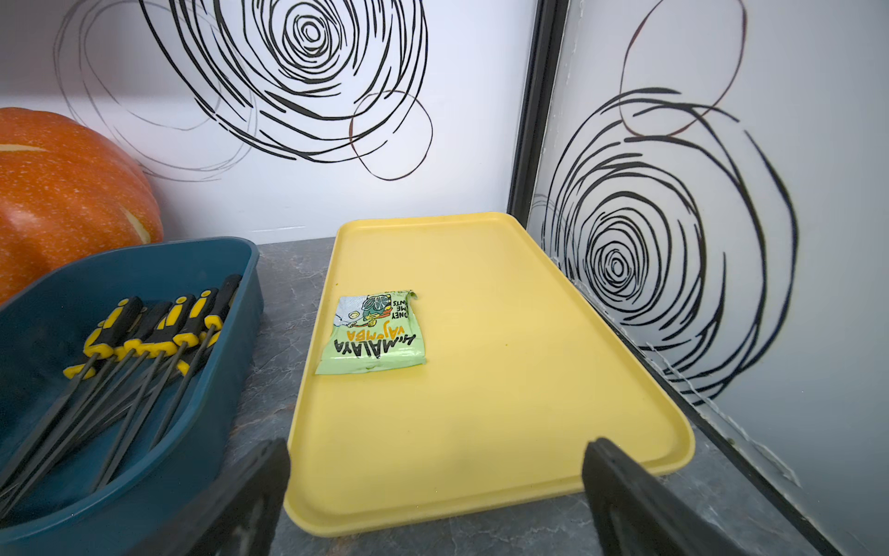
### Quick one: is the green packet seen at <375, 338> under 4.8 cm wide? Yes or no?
no

